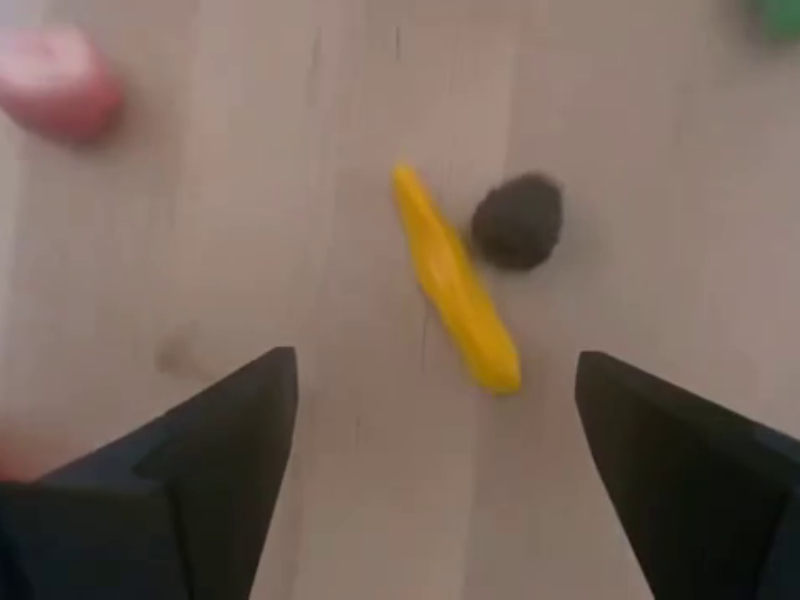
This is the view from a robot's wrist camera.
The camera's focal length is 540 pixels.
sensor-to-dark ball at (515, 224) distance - 136 mm.
